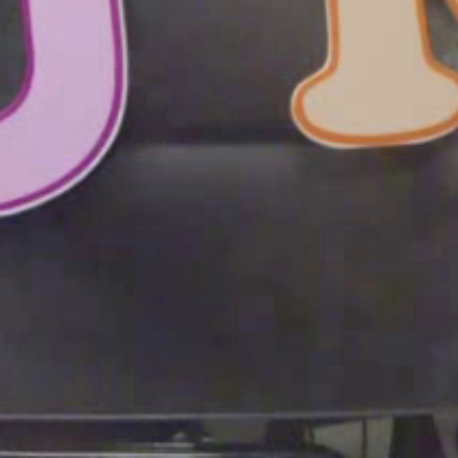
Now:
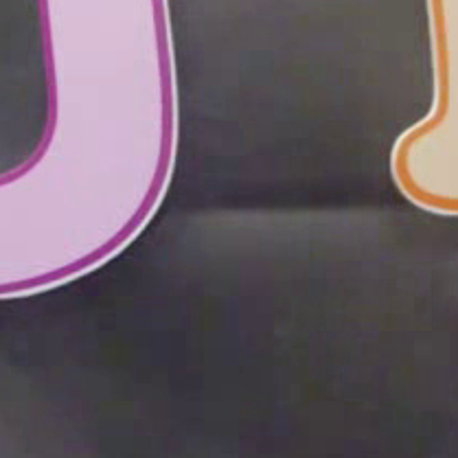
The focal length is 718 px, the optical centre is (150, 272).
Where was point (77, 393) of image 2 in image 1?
[49, 295]
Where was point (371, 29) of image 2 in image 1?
[281, 2]
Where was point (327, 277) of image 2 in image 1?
[247, 199]
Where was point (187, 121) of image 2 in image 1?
[136, 77]
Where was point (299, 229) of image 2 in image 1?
[223, 160]
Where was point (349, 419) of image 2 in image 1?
[269, 318]
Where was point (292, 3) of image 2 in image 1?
out of view
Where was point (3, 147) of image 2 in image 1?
out of view
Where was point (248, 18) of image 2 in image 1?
out of view
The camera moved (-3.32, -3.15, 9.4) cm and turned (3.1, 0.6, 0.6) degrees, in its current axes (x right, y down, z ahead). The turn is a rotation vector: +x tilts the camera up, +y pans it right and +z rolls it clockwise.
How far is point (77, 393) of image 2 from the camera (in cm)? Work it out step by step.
Match in image 1: (49, 295)
Lens distortion: too large to triangulate
Depth by eye ≈ 39.0 cm
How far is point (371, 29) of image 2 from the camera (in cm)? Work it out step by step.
Match in image 1: (281, 2)
Lens distortion: too large to triangulate
Depth by eye ≈ 31.6 cm
